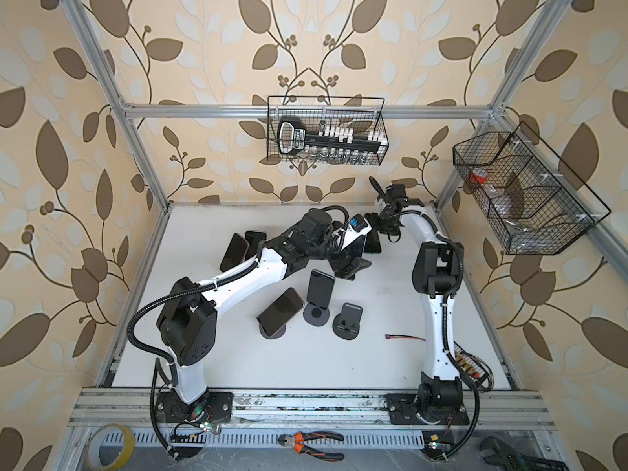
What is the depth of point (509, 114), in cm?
89.1
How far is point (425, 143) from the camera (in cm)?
104.5
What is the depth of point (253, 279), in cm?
53.6
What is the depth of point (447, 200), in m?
1.212
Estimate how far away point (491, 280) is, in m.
0.968
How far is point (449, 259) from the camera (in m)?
0.711
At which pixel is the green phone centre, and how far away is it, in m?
(323, 284), 0.794 m
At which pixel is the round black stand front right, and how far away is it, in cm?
(341, 325), 84.5 cm
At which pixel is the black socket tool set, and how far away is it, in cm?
(293, 138), 86.2 cm
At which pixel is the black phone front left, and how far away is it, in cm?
(275, 316), 85.4 cm
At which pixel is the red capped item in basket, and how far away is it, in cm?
(478, 175), 88.8 cm
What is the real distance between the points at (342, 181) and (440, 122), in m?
0.390
